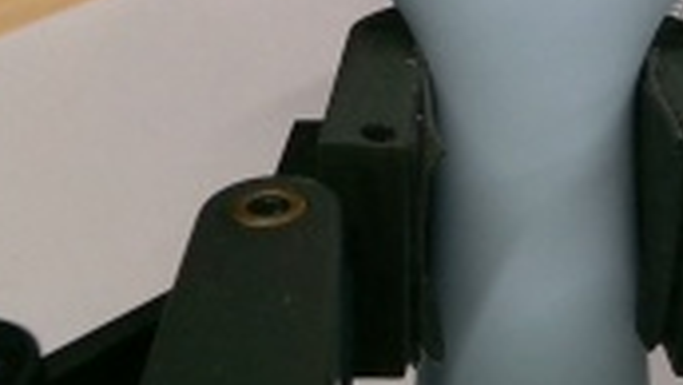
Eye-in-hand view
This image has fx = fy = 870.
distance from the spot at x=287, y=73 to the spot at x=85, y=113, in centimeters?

7 centimeters

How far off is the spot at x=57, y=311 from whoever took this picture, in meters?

0.28 meters

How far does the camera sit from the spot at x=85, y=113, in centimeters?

32 centimeters

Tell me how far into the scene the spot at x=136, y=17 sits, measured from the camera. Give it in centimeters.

34 centimeters

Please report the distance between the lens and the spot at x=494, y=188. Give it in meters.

0.09 meters

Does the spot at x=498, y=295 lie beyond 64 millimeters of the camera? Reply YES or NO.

YES

